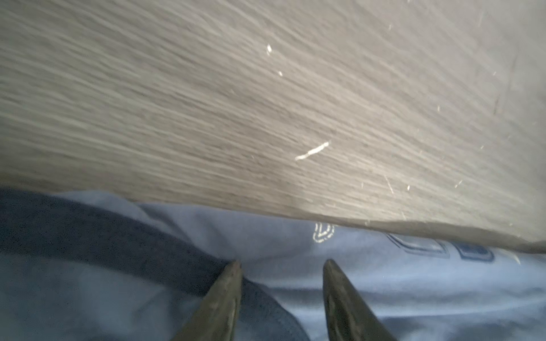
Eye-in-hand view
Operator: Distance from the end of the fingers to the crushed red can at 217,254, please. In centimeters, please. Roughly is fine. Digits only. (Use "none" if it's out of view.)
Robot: none
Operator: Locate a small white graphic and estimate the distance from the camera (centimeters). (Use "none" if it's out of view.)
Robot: 323,233, 11 cm
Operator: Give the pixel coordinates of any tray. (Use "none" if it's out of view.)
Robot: none
